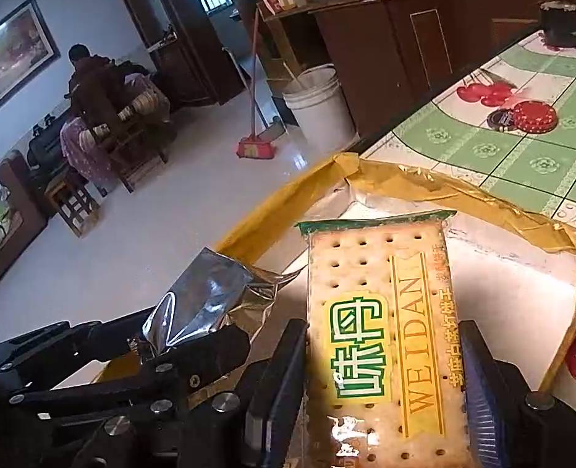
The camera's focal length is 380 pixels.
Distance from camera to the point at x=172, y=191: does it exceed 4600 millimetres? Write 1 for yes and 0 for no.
0
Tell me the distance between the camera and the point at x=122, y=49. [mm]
approx. 4090 millimetres
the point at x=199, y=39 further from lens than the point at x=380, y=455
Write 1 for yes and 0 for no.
1
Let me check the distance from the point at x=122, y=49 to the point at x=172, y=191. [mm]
approx. 2912 millimetres
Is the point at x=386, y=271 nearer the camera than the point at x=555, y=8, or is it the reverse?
the point at x=386, y=271
